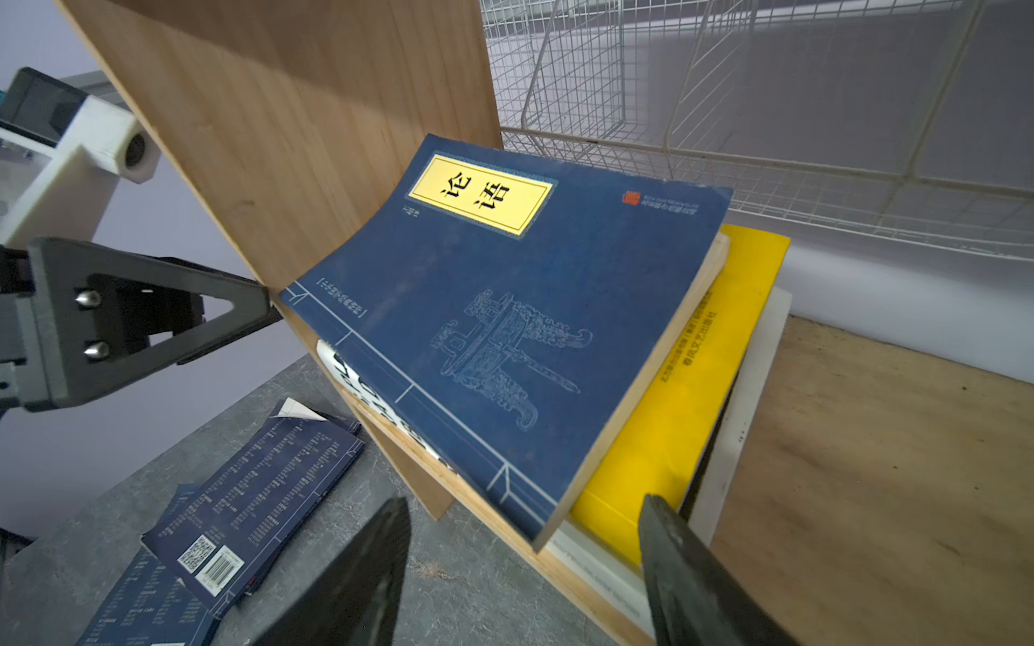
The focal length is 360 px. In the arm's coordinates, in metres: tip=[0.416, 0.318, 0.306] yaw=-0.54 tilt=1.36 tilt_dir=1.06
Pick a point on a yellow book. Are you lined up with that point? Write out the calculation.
Yellow book: pixel (651, 461)
Spot straight below the gripper: (523, 534)
Error right in the picture ≈ 0.040 m
Error up in the picture ≈ 0.017 m
Picture right, in the arm's axes = (cos(yaw), sin(yaw)) = (cos(-0.54), sin(-0.54)) = (0.858, -0.514)
Picture up, in the arm's axes = (-sin(yaw), cos(yaw)) = (0.514, 0.858)
Move = error right · picture right + error up · picture up = 0.040 · (0.858, -0.514) + 0.017 · (0.514, 0.858) = (0.043, -0.006) m
Goal = tip + move = (0.416, 0.318) + (0.043, -0.006) = (0.459, 0.312) m
Length of the move = √(0.043² + (-0.006)²) = 0.043 m
Lined up (within 0.02 m)? 0.043 ≥ 0.02, so no
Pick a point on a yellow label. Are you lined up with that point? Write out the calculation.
Yellow label: pixel (490, 196)
Spot straight below the gripper: (523, 534)
Error right in the picture ≈ -0.010 m
Error up in the picture ≈ 0.139 m
Picture right, in the arm's axes = (cos(yaw), sin(yaw)) = (cos(-0.54), sin(-0.54)) = (0.858, -0.514)
Picture up, in the arm's axes = (-sin(yaw), cos(yaw)) = (0.514, 0.858)
Move = error right · picture right + error up · picture up = -0.010 · (0.858, -0.514) + 0.139 · (0.514, 0.858) = (0.063, 0.124) m
Goal = tip + move = (0.416, 0.318) + (0.063, 0.124) = (0.479, 0.442) m
Length of the move = √(0.063² + 0.124²) = 0.139 m
Lined up (within 0.02 m)? 0.139 ≥ 0.02, so no
